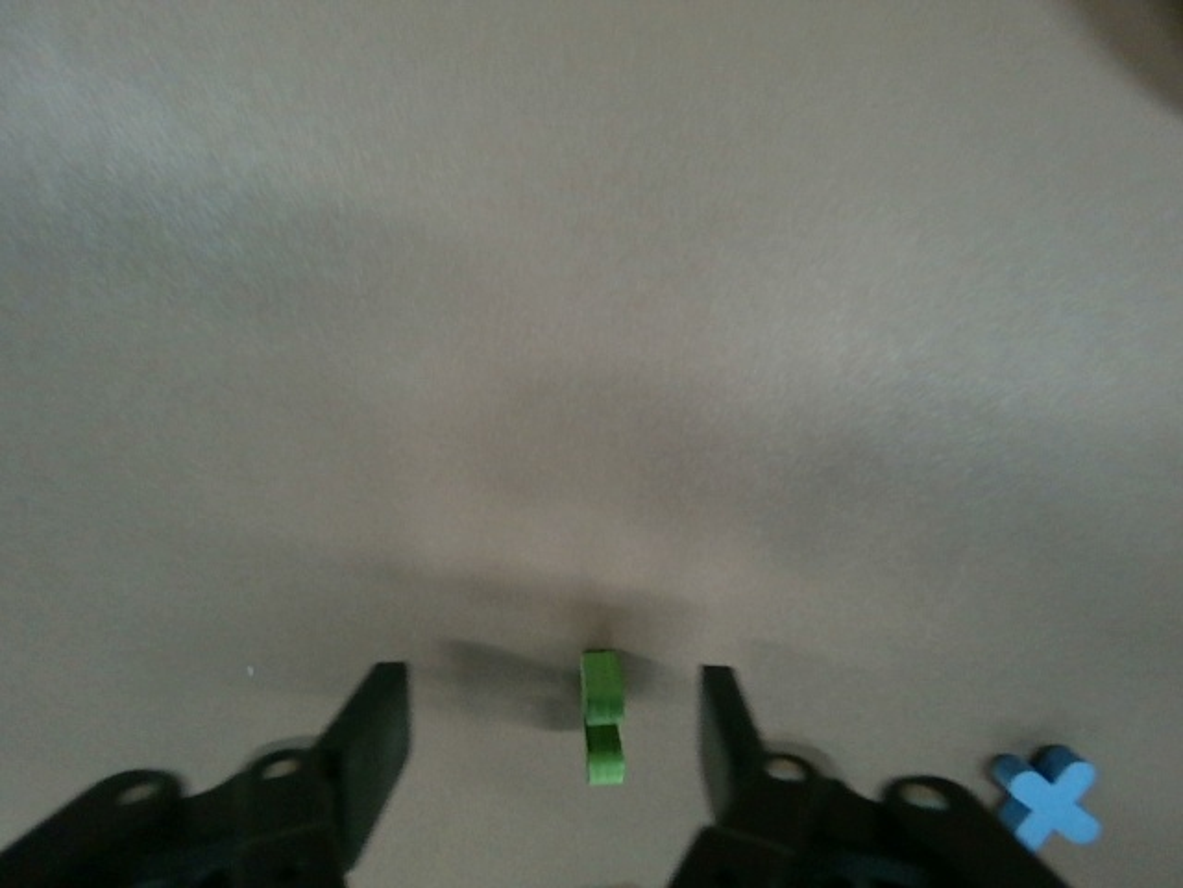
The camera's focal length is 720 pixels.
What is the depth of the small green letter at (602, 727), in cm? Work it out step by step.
Actual size ≈ 2.9 cm
Opposite edges: (601, 649), (604, 784)
Size in pixels = sqrt((604 - 601)^2 + (784 - 649)^2) = 135 px
Depth = focal length * actual size / size in pixels = 720 * 2.9 / 135 = 15.5 cm
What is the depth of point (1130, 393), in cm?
16.9
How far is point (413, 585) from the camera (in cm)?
16.7
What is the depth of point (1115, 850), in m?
0.20
